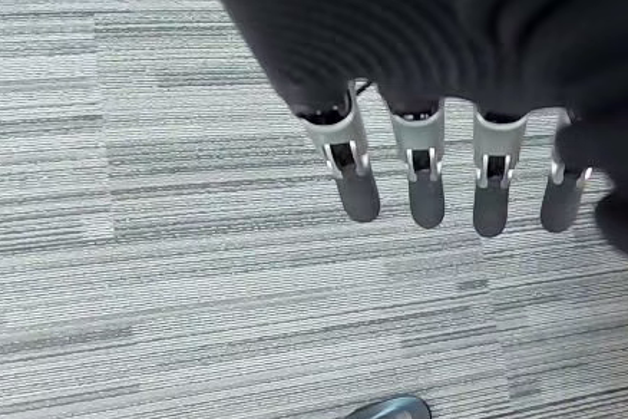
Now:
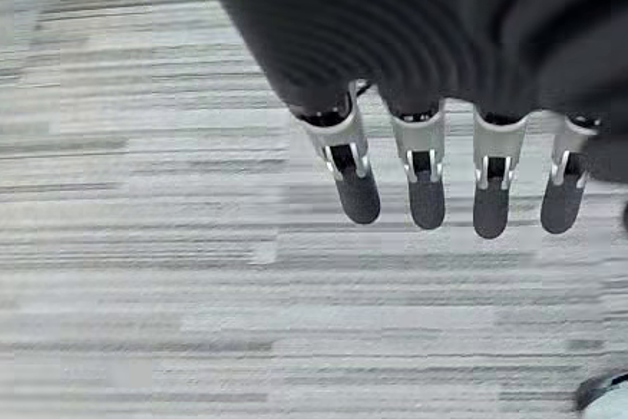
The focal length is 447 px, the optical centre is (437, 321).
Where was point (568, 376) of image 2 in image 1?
[462, 316]
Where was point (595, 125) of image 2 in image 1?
on the gripper
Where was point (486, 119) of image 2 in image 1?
on the gripper
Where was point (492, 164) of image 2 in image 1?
on the gripper
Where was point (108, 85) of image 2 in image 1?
out of view
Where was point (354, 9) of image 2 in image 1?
on the gripper
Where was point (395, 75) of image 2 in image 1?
on the gripper
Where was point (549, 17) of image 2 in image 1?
on the gripper
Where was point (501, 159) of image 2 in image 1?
on the gripper
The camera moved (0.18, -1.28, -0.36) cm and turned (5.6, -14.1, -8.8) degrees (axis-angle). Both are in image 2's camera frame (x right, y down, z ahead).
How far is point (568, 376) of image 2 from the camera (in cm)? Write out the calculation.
Same point in image 1: (462, 316)
Lens distortion: small
Without the rotation = (462, 316) rotated by (-5.6, 14.1, 8.8) degrees = (573, 373)
Shift in x = 573 - 568 = 5 px, too small to triangulate
Estimated depth ≈ 64.9 cm
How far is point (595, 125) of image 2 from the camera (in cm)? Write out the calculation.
Same point in image 1: it moves with the camera, so can't triangulate
Estimated depth ≈ 6.8 cm
